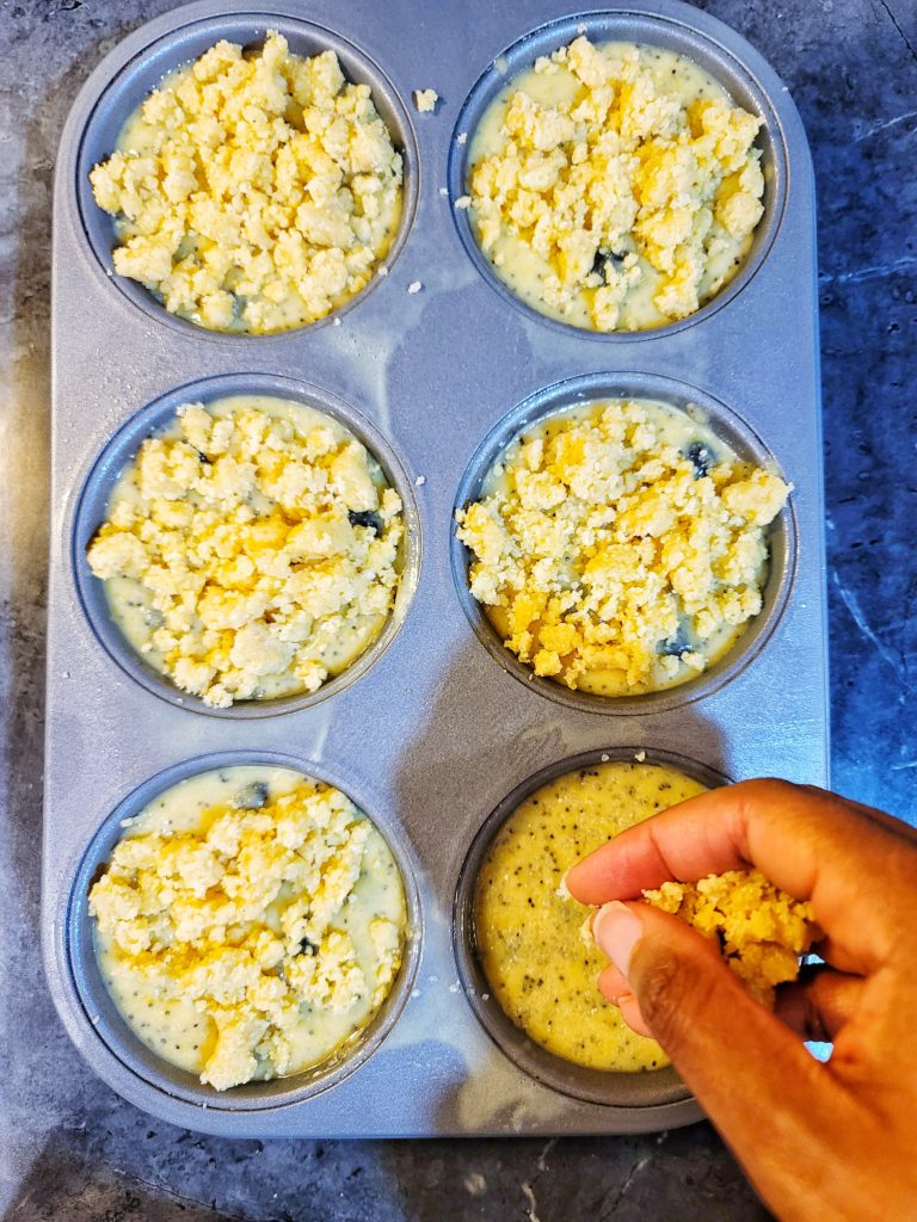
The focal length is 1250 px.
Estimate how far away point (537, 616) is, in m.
0.271
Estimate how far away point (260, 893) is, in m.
0.262
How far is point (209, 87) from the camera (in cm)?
26.8
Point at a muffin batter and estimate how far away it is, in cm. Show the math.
Location: (620, 547)
Opposite edges: (471, 575), (781, 507)
Apparent size = sqrt((781 - 471)**2 + (575 - 507)**2) = 317 px
True size ~ 6.8 cm
Distance = focal length * true size / apparent size = 1250 * 6.8 / 317 = 26.8 cm
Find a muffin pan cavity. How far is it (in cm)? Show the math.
Location: (125, 1035)
Opposite edges: (99, 827), (339, 1081)
Apparent size = sqrt((339 - 99)**2 + (1081 - 827)**2) = 349 px
True size ~ 7.5 cm
Distance = focal length * true size / apparent size = 1250 * 7.5 / 349 = 26.9 cm
